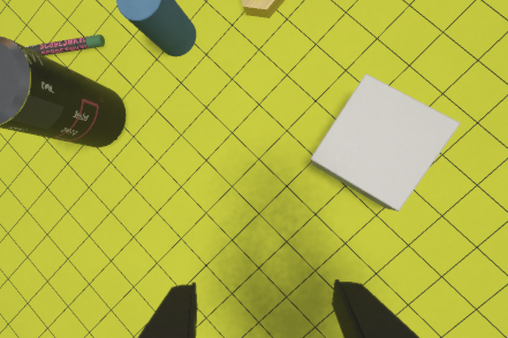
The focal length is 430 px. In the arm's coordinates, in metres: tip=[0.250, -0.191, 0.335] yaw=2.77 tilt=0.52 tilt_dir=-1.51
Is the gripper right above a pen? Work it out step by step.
Pen: pixel (69, 45)
Spot straight below the gripper: (306, 224)
Gap right in the image ≈ -0.196 m
Gap up in the image ≈ 0.161 m
Image right, in the arm's axes = (cos(yaw), sin(yaw)) = (cos(2.77), sin(2.77)) = (-0.932, 0.363)
Image up, in the arm's axes = (-sin(yaw), cos(yaw)) = (-0.363, -0.932)
Move = gap right × image right + gap up × image up = -0.196 × (-0.932, 0.363) + 0.161 × (-0.363, -0.932) = (0.124, -0.221) m
Target = tip + move = (0.250, -0.191) + (0.124, -0.221) = (0.374, -0.412) m
Length of the move = √(0.124² + (-0.221)²) = 0.253 m
Lined up (within 0.02 m)? 0.253 ≥ 0.02, so no
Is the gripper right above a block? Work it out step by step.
Block: pixel (383, 143)
Spot straight below the gripper: (306, 224)
Gap right in the image ≈ 0.049 m
Gap up in the image ≈ 0.053 m
Image right, in the arm's axes = (cos(yaw), sin(yaw)) = (cos(2.77), sin(2.77)) = (-0.932, 0.363)
Image up, in the arm's axes = (-sin(yaw), cos(yaw)) = (-0.363, -0.932)
Move = gap right × image right + gap up × image up = 0.049 × (-0.932, 0.363) + 0.053 × (-0.363, -0.932) = (-0.065, -0.032) m
Target = tip + move = (0.250, -0.191) + (-0.065, -0.032) = (0.185, -0.223) m
Length of the move = √((-0.065)² + (-0.032)²) = 0.072 m
Lined up (within 0.02 m)? 0.072 ≥ 0.02, so no
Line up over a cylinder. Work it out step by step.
Cylinder: pixel (156, 13)
Spot straight below the gripper: (306, 224)
Gap right in the image ≈ -0.089 m
Gap up in the image ≈ 0.146 m
Image right, in the arm's axes = (cos(yaw), sin(yaw)) = (cos(2.77), sin(2.77)) = (-0.932, 0.363)
Image up, in the arm's axes = (-sin(yaw), cos(yaw)) = (-0.363, -0.932)
Move = gap right × image right + gap up × image up = -0.089 × (-0.932, 0.363) + 0.146 × (-0.363, -0.932) = (0.030, -0.168) m
Target = tip + move = (0.250, -0.191) + (0.030, -0.168) = (0.280, -0.359) m
Length of the move = √(0.030² + (-0.168)²) = 0.171 m
Lined up to begin with (within 0.02 m)? 0.171 ≥ 0.02, so no
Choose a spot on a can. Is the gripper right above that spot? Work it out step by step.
Can: pixel (36, 95)
Spot straight below the gripper: (306, 224)
Gap right in the image ≈ -0.149 m
Gap up in the image ≈ 0.087 m
Image right, in the arm's axes = (cos(yaw), sin(yaw)) = (cos(2.77), sin(2.77)) = (-0.932, 0.363)
Image up, in the arm's axes = (-sin(yaw), cos(yaw)) = (-0.363, -0.932)
Move = gap right × image right + gap up × image up = -0.149 × (-0.932, 0.363) + 0.087 × (-0.363, -0.932) = (0.107, -0.135) m
Target = tip + move = (0.250, -0.191) + (0.107, -0.135) = (0.357, -0.326) m
Length of the move = √(0.107² + (-0.135)²) = 0.172 m
Lined up (within 0.02 m)? 0.172 ≥ 0.02, so no
